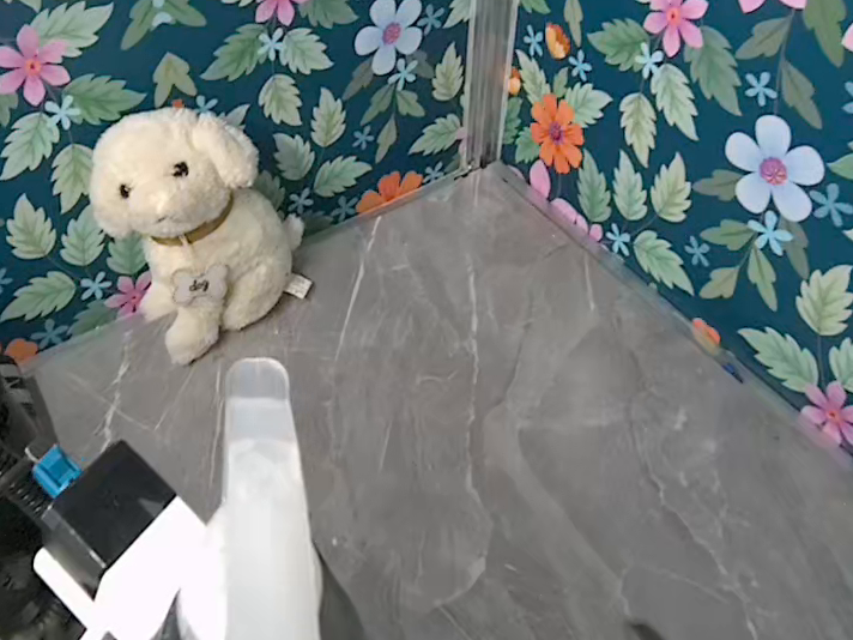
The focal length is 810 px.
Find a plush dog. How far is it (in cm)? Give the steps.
Pixel: (173, 168)
Opposite edges: (129, 117), (254, 321)
Size in pixels = √((254 − 129)² + (321 − 117)²) = 239 px
Actual size ≈ 22.5 cm
Distance = focal length × actual size ÷ size in pixels = 810 × 22.5 ÷ 239 = 76.3 cm
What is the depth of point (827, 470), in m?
0.683
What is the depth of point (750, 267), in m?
0.731
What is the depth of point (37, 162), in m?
0.759
